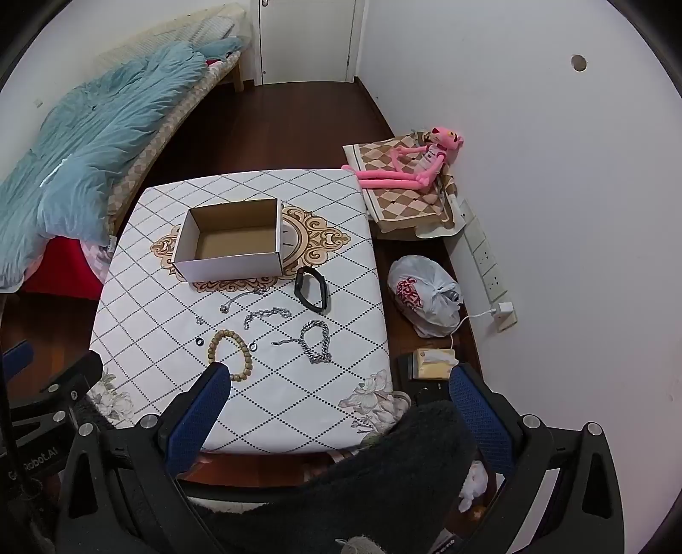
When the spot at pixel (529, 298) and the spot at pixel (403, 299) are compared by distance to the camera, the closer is the spot at pixel (529, 298).
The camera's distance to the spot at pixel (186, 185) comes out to 21 inches.
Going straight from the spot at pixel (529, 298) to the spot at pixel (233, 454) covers 28 inches.
